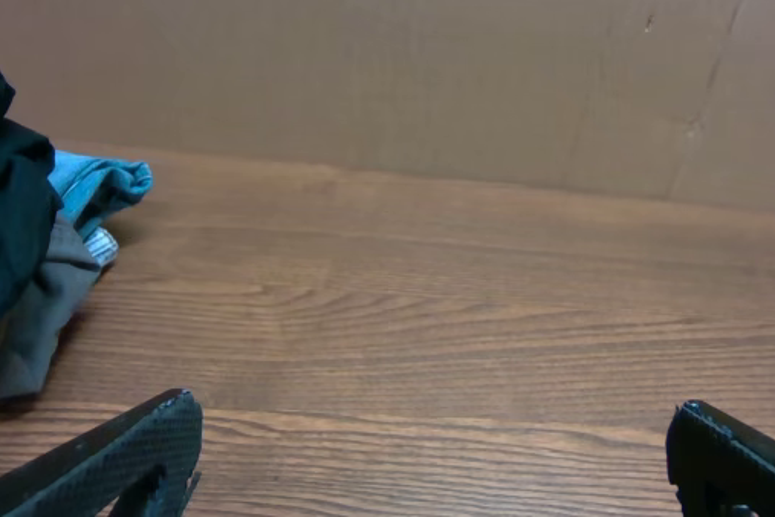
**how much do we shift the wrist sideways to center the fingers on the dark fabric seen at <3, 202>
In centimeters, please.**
Best guess: 21.2 centimeters left.

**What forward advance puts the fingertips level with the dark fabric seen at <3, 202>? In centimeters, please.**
Something like 15.3 centimeters.

